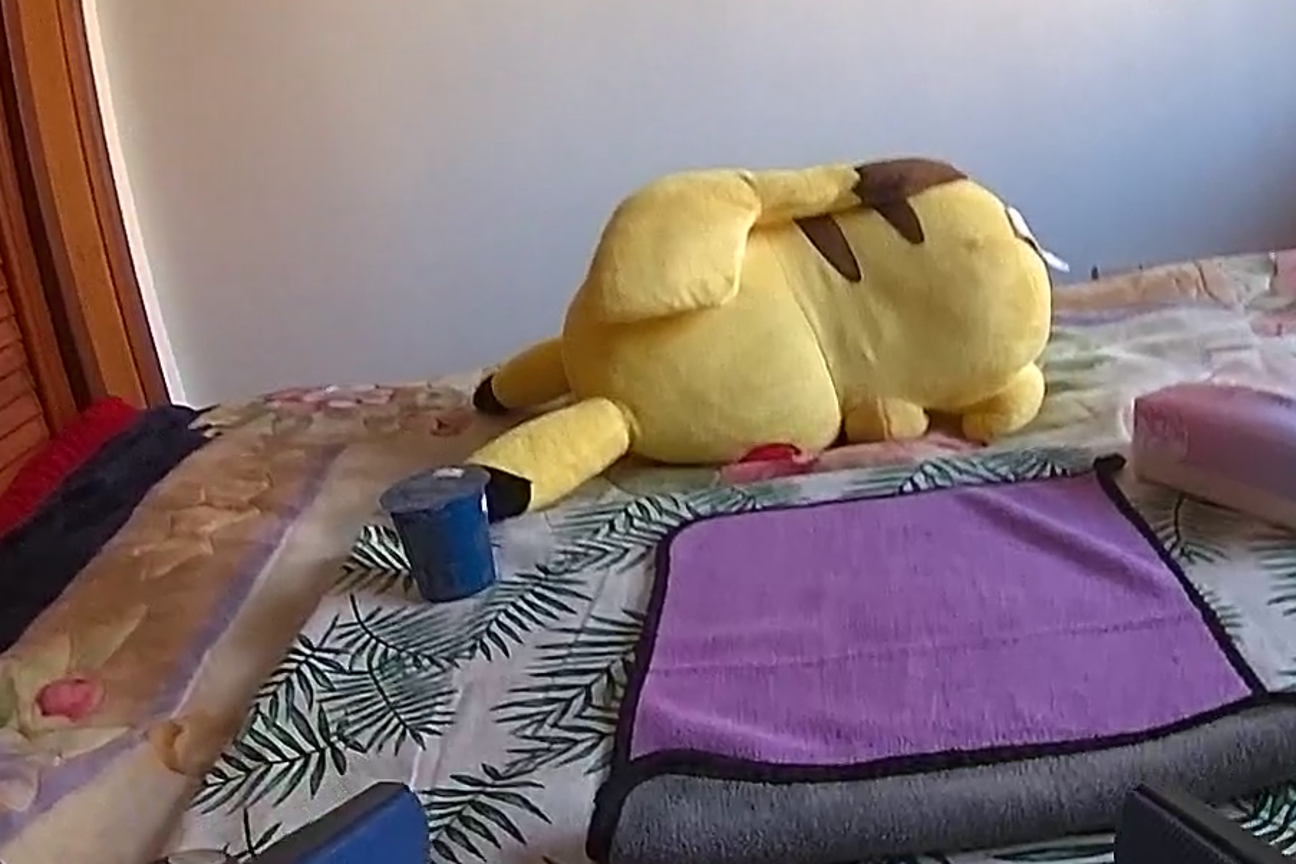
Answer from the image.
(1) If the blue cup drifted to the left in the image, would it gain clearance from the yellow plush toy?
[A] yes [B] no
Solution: A
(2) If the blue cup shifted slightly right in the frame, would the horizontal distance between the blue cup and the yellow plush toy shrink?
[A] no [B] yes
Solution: B
